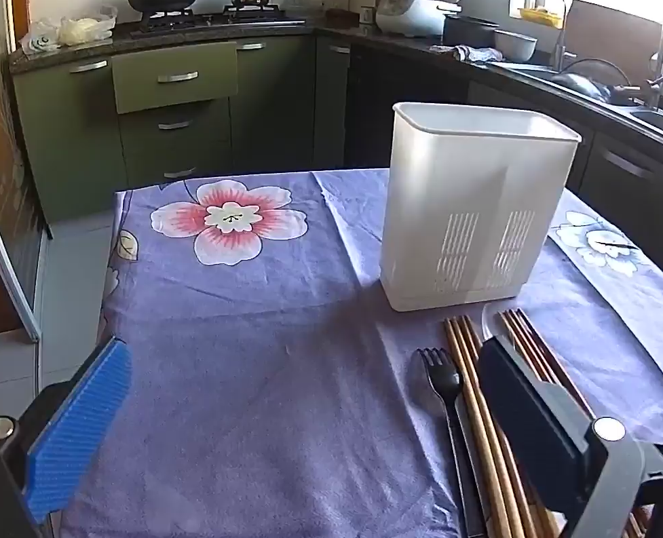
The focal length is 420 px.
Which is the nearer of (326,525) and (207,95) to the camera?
(326,525)

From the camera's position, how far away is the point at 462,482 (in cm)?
22.3

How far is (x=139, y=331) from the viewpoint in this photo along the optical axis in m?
0.302

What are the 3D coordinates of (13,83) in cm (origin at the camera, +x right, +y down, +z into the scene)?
(-116.0, -65.3, 108.5)

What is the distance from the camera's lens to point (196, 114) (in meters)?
1.538

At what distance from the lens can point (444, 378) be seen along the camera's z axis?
0.277 meters

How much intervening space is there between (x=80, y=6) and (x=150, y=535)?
213.2 cm

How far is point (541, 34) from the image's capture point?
1.249 metres

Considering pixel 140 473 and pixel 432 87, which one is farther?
pixel 432 87

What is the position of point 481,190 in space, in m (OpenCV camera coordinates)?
(0.105, -0.053, 0.274)

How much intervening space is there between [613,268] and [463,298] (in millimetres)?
226

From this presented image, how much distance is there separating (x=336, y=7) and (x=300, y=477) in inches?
93.03

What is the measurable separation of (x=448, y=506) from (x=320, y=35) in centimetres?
174.6

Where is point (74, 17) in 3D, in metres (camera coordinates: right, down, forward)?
(-1.206, -1.162, 1.429)

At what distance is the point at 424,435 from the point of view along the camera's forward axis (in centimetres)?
25.2

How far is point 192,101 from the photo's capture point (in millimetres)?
1410

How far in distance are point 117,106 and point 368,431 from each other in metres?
1.451

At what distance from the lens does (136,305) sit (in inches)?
12.75

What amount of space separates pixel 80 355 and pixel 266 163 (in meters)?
1.173

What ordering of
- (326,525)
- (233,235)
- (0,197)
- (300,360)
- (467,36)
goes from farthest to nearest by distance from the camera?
(467,36)
(0,197)
(233,235)
(300,360)
(326,525)

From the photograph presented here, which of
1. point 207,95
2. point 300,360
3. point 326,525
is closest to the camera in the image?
point 326,525

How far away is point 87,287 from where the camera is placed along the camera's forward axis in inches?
53.09

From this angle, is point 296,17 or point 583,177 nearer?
point 583,177
